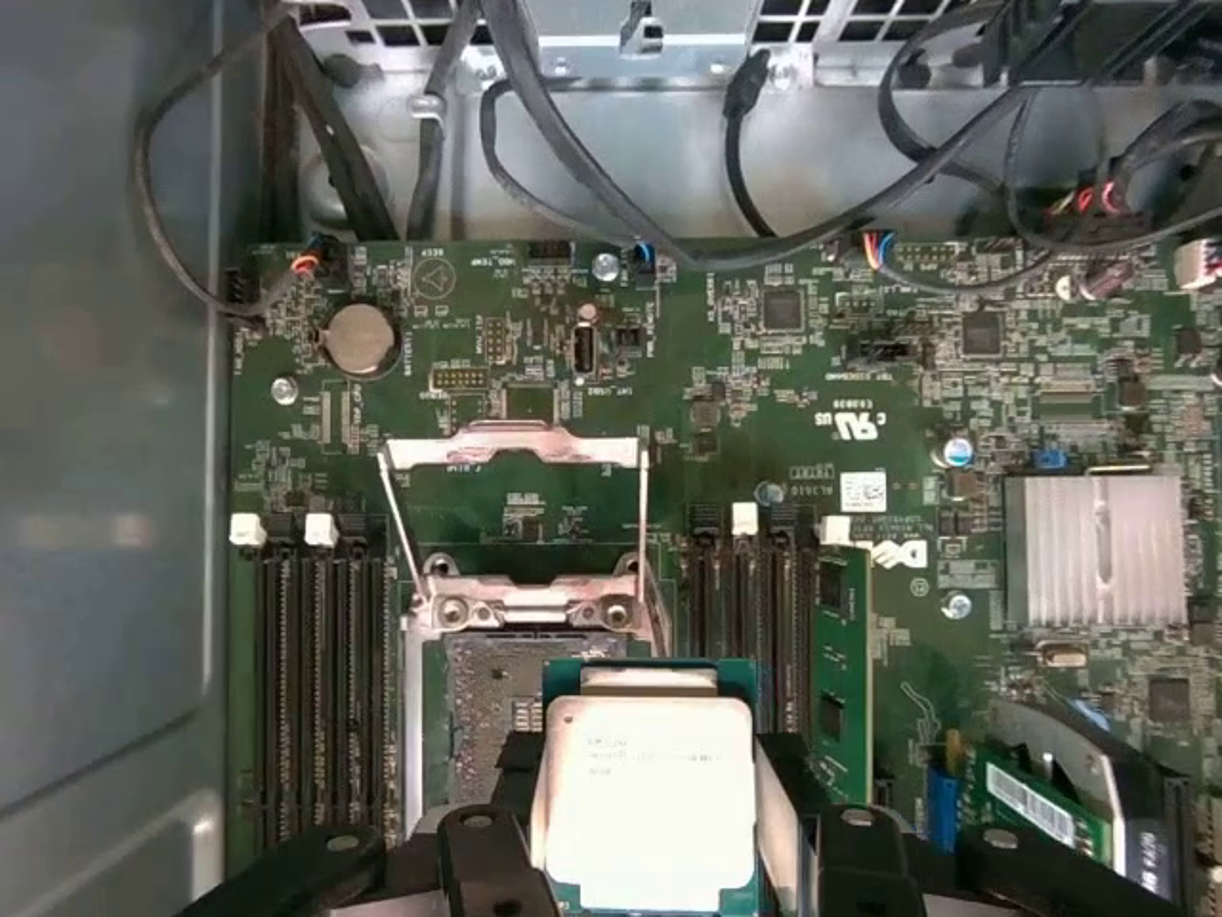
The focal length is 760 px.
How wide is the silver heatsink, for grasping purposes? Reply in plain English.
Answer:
The physical width of the silver heatsink comes out to 0.046 m.
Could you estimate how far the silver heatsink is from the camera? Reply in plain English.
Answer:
The estimated depth of the silver heatsink from the camera is 0.206 m.
